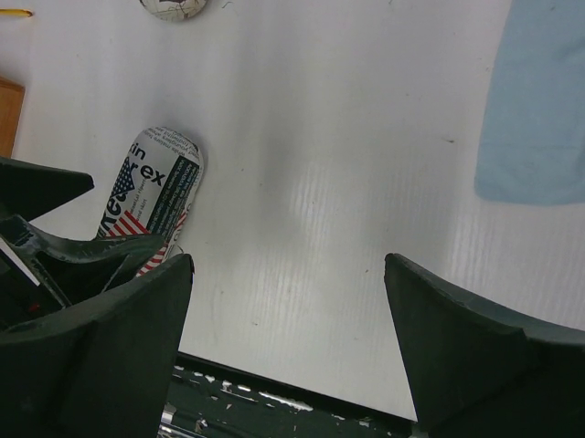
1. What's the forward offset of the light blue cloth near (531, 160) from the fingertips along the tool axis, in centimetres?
Estimated 9.2 cm.
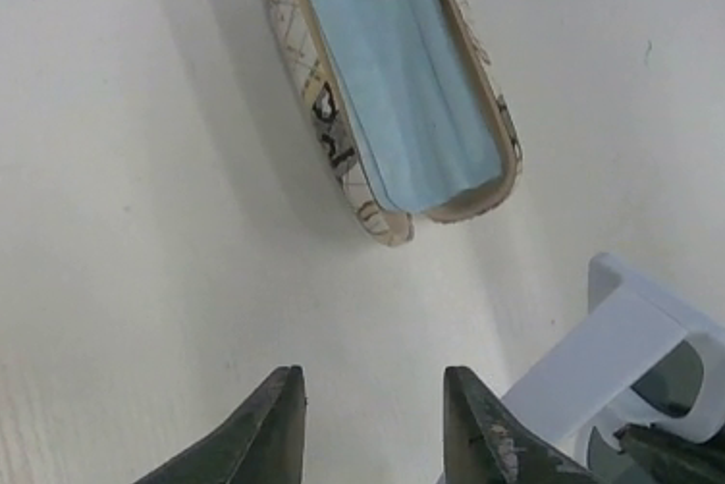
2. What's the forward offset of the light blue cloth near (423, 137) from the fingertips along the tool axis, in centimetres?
Estimated 19.8 cm.
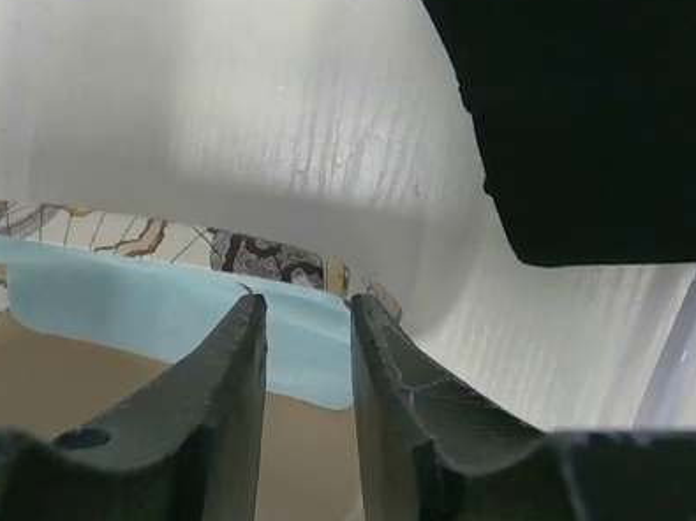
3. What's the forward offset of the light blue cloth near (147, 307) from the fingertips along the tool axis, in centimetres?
Estimated 4.2 cm.
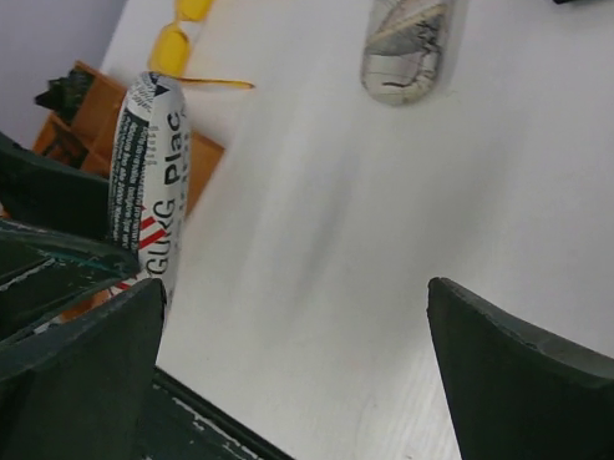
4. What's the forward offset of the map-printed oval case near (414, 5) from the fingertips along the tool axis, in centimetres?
Estimated 29.1 cm.
